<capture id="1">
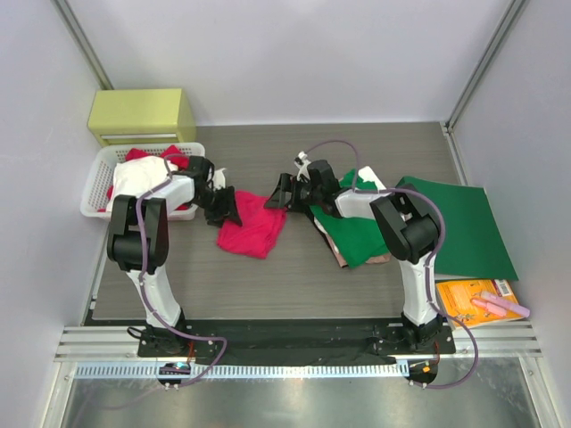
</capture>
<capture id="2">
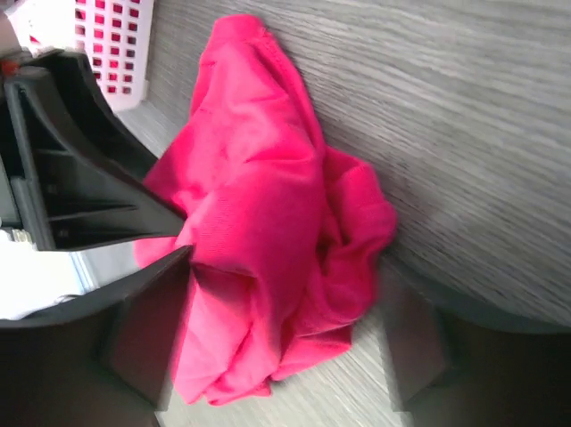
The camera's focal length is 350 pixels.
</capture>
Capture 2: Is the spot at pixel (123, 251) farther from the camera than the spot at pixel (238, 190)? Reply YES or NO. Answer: YES
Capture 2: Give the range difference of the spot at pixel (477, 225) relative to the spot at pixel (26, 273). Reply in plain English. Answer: Depth difference is -55.5 cm.
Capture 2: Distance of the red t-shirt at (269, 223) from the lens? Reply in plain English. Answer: I'd say 13.0 cm.
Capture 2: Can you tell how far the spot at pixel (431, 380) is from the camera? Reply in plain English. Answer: Close to 9.4 cm.
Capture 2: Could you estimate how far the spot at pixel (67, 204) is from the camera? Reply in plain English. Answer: 20.1 cm, roughly.
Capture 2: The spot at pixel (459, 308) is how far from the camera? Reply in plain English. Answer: I'd estimate 8.4 cm.
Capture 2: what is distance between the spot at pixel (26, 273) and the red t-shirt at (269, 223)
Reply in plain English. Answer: 75.2 cm or so.
